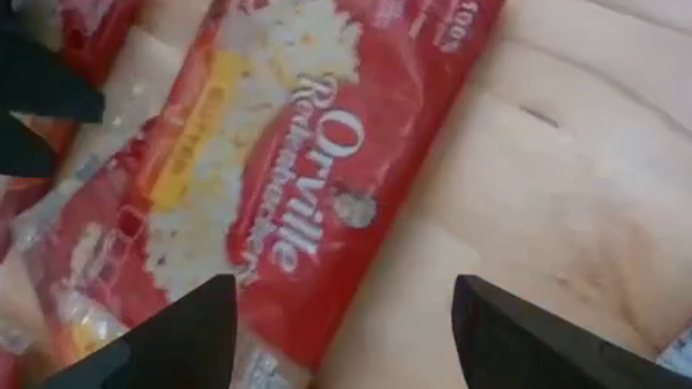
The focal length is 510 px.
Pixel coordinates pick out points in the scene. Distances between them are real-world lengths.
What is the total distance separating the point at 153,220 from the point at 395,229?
0.303 ft

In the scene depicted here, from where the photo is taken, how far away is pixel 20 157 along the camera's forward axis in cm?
16.3

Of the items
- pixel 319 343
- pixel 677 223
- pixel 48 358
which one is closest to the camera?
pixel 677 223

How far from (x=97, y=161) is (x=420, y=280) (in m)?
0.17

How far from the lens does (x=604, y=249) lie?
0.14m

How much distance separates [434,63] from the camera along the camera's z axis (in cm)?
15.6

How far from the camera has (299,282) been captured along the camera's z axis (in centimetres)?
16.1

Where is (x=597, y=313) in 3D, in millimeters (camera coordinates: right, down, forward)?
(69, 33, 142)

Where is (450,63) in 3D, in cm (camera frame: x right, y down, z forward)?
(3.1, -4.0, 15.6)

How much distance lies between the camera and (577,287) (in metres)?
0.14

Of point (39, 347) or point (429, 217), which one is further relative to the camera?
point (39, 347)

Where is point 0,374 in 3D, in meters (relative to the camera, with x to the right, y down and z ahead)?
(-0.163, 0.085, 0.218)

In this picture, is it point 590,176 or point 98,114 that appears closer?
point 590,176

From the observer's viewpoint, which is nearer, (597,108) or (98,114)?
(597,108)

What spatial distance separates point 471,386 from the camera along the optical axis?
3.80 inches

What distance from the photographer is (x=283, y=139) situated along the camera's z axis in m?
0.17

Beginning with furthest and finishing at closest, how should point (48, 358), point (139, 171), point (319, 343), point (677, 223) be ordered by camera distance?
point (48, 358), point (139, 171), point (319, 343), point (677, 223)

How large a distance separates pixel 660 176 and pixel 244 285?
12.6cm

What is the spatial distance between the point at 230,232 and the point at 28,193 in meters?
0.14

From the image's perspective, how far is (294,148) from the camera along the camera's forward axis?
6.53 inches

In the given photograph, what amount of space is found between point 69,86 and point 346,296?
0.16 meters

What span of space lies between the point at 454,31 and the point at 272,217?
8.1cm

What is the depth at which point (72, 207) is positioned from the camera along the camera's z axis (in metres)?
0.22
